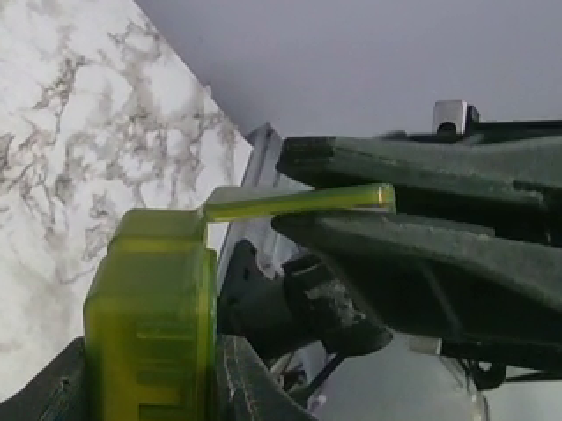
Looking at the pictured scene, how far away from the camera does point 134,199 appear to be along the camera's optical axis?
1.815ft

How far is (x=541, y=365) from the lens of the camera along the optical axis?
7.89 inches

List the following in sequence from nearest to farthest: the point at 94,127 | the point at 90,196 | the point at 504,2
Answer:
the point at 90,196 < the point at 94,127 < the point at 504,2

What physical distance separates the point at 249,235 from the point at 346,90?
21.5 cm

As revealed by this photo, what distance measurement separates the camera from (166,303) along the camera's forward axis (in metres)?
0.12

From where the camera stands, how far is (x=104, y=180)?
1.736 ft

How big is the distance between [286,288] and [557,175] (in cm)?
39.8

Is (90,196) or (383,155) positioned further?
(90,196)

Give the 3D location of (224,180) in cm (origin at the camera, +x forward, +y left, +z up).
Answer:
(69.7, 5.8, 3.0)

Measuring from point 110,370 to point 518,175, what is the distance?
100 millimetres

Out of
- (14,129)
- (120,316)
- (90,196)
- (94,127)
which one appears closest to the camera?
(120,316)

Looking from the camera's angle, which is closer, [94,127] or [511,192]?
[511,192]

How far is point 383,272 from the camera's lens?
184mm

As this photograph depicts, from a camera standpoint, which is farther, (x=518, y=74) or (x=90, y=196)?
(x=518, y=74)

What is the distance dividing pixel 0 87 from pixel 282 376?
343 millimetres

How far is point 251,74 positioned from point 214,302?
0.67 meters

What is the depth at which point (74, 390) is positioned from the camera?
0.11 m

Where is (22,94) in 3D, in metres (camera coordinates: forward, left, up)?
(0.491, 0.189, 0.085)

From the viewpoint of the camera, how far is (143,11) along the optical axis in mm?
745

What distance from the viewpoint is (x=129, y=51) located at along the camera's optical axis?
2.138 ft

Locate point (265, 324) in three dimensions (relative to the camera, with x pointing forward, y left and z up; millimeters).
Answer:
(562, 14, -93)

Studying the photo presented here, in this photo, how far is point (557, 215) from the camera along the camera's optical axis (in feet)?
0.56

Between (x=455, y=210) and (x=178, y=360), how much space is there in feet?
0.24
